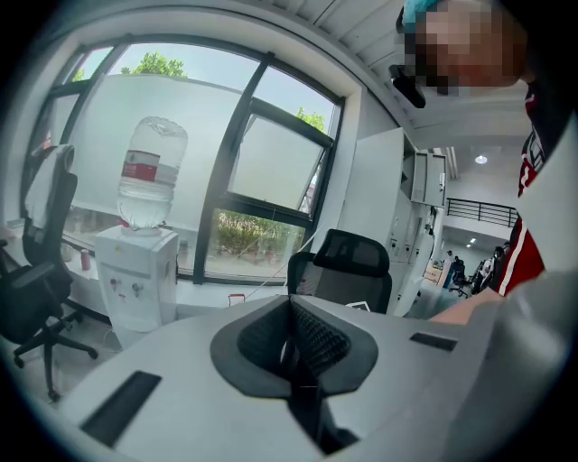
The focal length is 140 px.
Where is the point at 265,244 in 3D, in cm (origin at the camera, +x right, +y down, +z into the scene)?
(-24.3, 15.7, 131.3)

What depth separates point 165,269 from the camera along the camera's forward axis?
47.6 cm

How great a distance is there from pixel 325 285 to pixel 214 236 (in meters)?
0.97

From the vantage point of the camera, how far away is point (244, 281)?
3.901 ft

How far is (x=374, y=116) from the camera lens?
1.16 meters

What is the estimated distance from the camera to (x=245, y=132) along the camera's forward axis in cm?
102.5

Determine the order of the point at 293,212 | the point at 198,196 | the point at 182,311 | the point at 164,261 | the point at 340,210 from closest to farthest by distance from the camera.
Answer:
the point at 164,261
the point at 182,311
the point at 198,196
the point at 340,210
the point at 293,212

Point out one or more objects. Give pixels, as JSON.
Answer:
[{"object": "inverted bottle", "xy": [151, 171]}]

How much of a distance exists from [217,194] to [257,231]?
49.2 centimetres

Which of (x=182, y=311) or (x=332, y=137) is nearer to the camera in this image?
(x=182, y=311)

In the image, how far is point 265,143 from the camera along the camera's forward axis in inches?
45.50

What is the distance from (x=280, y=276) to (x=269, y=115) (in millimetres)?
1589

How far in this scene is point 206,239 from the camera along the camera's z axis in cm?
94.8

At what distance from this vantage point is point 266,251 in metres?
1.34

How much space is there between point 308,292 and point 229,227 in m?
0.89

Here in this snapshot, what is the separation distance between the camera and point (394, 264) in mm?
858

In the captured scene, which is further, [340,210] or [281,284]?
[281,284]

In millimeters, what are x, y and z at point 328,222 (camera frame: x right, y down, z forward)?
(352, -52, 1228)
